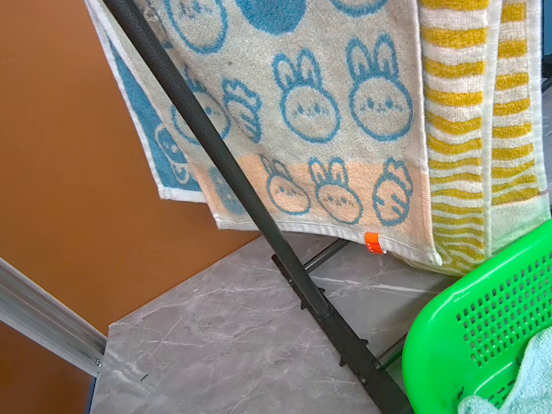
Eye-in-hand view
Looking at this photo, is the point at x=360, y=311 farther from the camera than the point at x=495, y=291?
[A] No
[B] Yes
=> [B]
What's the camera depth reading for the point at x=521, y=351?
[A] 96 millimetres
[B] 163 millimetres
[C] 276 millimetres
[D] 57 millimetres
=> [C]
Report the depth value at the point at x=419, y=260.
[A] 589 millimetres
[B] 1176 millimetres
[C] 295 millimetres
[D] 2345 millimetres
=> [C]
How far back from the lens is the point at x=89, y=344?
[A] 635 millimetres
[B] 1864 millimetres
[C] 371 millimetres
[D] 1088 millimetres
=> [A]
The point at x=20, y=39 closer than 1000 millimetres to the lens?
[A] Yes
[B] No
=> [A]
